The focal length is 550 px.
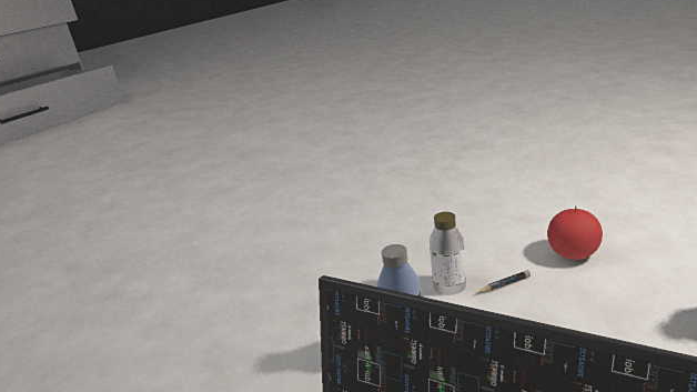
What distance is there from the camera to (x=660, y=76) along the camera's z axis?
1.532 m

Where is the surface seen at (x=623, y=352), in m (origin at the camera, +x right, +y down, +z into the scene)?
(0.193, 0.110, 0.369)

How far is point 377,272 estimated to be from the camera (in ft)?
2.800

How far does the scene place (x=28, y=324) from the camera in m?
0.875

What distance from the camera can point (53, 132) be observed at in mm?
1860

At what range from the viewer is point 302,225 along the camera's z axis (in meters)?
1.030

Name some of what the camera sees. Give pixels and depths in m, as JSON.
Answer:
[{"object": "bottle", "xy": [447, 255], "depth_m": 0.745}, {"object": "pencil", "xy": [505, 281], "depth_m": 0.766}]

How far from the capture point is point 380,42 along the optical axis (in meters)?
2.515

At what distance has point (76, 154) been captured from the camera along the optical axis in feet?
5.297

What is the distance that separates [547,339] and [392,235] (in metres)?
0.557

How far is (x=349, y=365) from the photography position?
19.95 inches

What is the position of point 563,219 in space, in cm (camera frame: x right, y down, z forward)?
(31.4, 3.4, 78.1)
